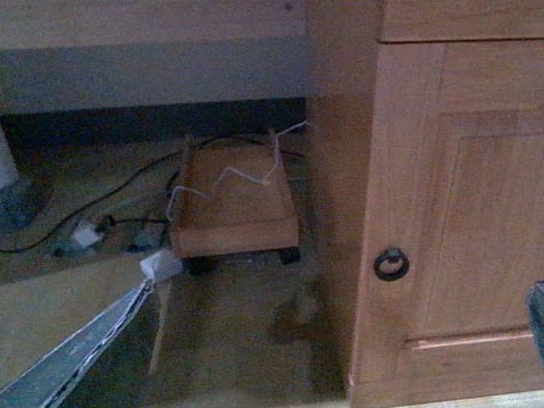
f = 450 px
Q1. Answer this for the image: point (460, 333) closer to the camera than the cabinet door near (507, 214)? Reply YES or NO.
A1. NO

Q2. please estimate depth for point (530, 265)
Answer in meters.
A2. roughly 0.512 m

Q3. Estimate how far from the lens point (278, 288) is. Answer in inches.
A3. roughly 37.9 in

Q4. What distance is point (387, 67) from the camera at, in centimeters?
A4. roughly 37.4 cm

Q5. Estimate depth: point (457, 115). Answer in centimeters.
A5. roughly 40.2 cm

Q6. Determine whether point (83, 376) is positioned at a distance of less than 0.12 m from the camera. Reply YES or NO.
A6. YES

